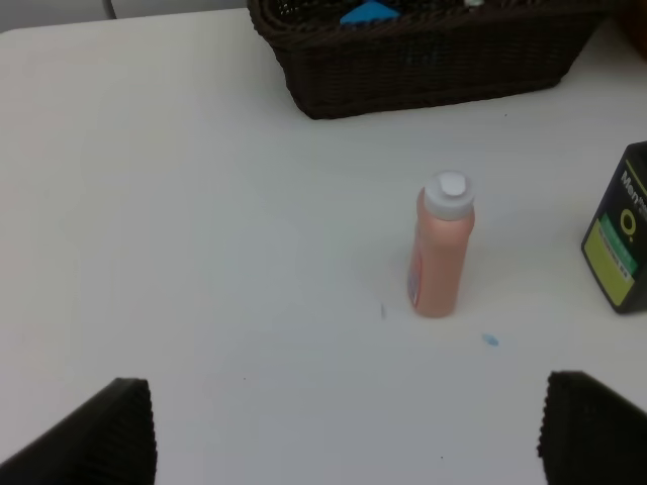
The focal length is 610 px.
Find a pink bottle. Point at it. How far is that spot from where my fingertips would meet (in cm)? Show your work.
Where the fingertips would meet: at (345, 395), depth ≈ 12.4 cm
Pink bottle: at (446, 201), depth ≈ 34.1 cm
Forward = object depth − fingertip depth = 34.1 − 12.4 = 21.7 cm
Right of the fingertips ≈ 6.2 cm
Down from the fingertips ≈ -5.5 cm
Straight-line distance = √(forward² + right² + down²) = √(21.7² + 6.2² + (-5.5)²) = 23.2 cm
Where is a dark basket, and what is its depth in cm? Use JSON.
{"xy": [446, 53], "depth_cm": 51.5}
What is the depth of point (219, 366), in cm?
40.4
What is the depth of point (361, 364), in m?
0.400
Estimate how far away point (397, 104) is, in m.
0.561
